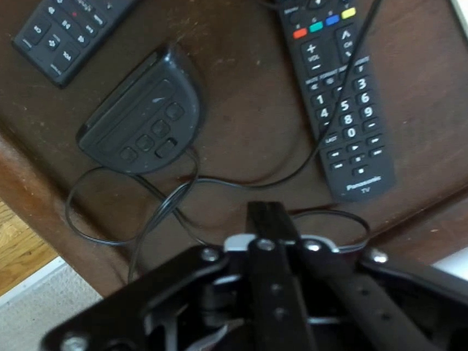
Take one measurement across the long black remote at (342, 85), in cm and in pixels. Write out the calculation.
True size ≈ 4.8 cm
Opposite edges: (303, 96), (374, 77)
Size in the image = √((374 − 303)² + (96 − 77)²) = 73 px
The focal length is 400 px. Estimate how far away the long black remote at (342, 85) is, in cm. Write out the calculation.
Depth = focal length × true size / size in the image = 400 × 4.8 / 73 = 26.3 cm
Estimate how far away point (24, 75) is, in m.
0.302
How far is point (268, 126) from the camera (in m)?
0.318
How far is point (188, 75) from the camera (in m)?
0.265
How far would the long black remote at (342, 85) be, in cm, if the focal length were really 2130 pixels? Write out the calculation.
Depth = focal length × true size / size in the image = 2130 × 4.8 / 73 = 140.1 cm
